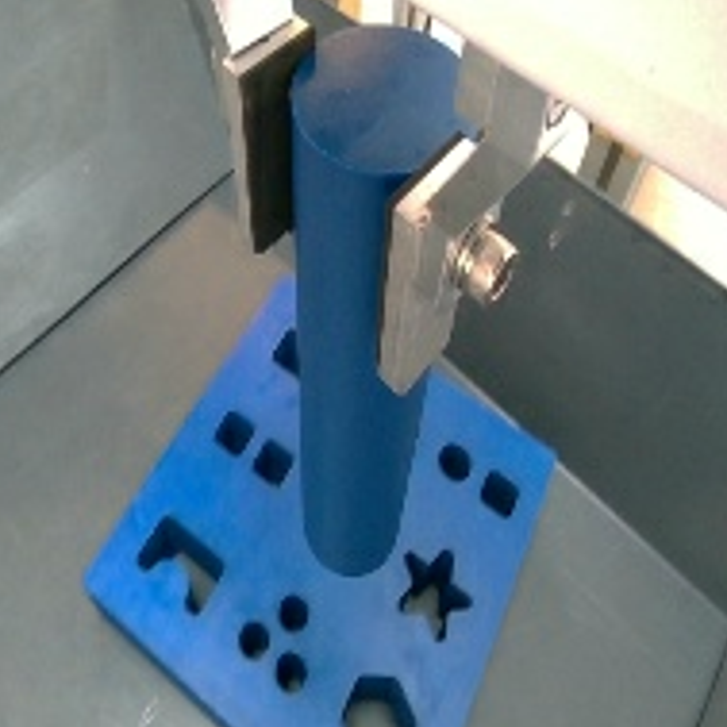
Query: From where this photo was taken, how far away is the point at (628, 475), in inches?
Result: I'd estimate 17.7 inches.
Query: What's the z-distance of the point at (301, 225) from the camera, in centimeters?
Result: About 13.8 centimeters.
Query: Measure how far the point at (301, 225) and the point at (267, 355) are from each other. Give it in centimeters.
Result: Roughly 30.8 centimeters.
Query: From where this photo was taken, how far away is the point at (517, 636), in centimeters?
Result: The point at (517, 636) sits about 41.7 centimeters away.
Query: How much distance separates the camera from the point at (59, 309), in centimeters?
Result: Depth: 49.3 centimeters.
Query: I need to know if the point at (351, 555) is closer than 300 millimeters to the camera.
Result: yes
